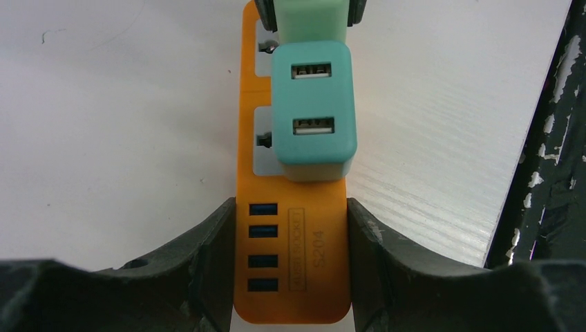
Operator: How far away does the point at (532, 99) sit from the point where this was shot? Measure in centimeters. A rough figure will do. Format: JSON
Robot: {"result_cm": 17}
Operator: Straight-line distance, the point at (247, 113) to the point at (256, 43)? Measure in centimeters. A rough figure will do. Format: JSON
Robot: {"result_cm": 4}
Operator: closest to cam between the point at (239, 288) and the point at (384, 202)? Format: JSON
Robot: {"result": "point at (239, 288)"}
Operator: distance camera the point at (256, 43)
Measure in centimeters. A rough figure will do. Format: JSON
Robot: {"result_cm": 15}
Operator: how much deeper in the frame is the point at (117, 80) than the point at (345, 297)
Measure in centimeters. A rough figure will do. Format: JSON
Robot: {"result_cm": 7}
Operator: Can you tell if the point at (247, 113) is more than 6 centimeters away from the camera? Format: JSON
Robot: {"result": true}
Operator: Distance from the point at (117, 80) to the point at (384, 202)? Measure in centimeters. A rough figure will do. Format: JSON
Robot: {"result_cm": 18}
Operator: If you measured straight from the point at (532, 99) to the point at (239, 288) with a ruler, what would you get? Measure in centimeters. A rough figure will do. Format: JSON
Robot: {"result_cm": 19}
